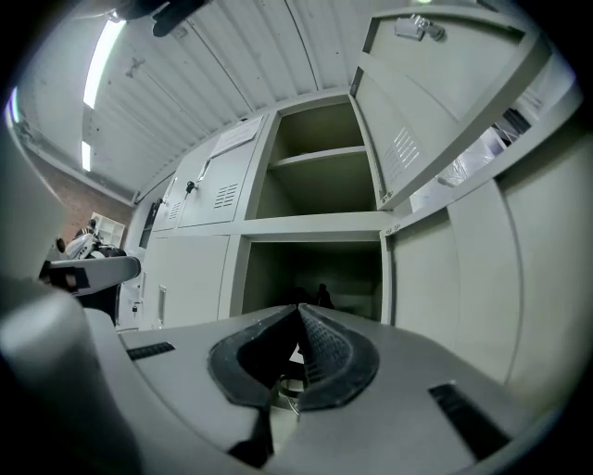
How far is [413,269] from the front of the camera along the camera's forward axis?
0.128m

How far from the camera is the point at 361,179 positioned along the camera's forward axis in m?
0.382

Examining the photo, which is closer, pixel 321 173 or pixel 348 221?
pixel 348 221

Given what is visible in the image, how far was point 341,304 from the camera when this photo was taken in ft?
1.638

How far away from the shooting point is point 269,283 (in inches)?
13.83

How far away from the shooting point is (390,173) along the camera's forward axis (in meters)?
0.177

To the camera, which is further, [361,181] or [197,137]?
[197,137]

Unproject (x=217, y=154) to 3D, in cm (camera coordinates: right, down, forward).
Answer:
(-28.9, -29.4, 42.0)

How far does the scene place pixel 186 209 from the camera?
38.4 cm

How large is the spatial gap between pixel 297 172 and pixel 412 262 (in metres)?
0.362

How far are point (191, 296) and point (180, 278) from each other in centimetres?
7.4

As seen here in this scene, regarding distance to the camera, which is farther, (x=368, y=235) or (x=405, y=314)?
(x=368, y=235)

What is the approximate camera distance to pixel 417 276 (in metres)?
0.120

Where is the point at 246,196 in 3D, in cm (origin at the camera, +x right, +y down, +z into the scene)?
(-11.3, -8.8, 29.0)

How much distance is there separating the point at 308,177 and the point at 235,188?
213 mm

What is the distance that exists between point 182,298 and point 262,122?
0.571 metres

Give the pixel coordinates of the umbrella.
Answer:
[321,295]

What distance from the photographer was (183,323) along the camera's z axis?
0.241 meters
